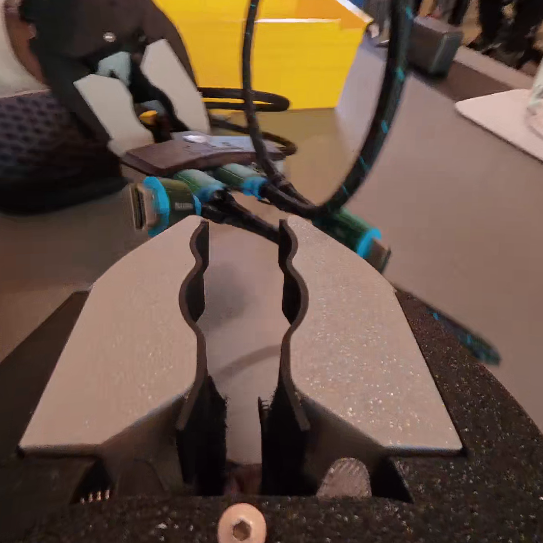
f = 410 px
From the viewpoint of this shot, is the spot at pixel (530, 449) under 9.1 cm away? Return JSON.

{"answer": true}

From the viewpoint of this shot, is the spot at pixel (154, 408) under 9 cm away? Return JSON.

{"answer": true}

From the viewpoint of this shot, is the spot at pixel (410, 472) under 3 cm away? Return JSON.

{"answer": false}

